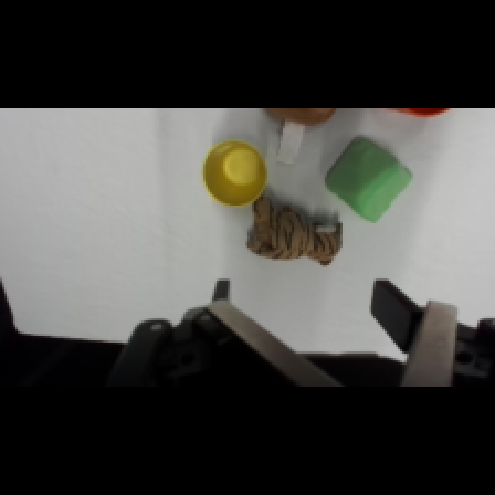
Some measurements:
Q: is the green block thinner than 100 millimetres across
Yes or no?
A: Yes
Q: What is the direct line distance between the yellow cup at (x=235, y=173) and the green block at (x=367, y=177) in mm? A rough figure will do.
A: 180 millimetres
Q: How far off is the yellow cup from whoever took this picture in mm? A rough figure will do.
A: I'd estimate 392 millimetres.
